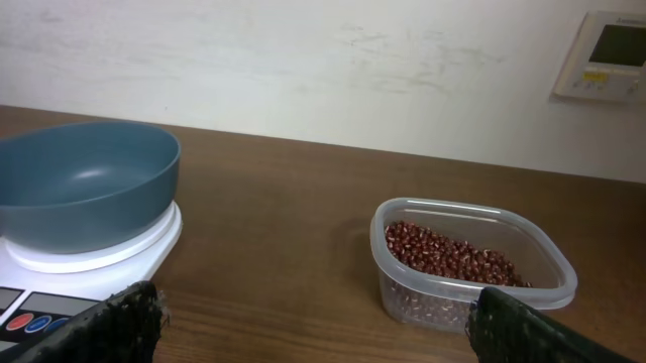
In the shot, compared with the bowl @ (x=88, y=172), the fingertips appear lower.
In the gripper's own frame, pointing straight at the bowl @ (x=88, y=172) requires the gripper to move down.
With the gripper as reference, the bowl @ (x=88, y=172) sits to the left.
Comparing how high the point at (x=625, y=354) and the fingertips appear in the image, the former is lower.
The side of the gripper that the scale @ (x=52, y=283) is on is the left.
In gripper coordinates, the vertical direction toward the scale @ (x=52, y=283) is down.
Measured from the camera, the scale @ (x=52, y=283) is 26.8 cm away.
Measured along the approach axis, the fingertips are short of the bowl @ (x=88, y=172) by 26.0 cm.
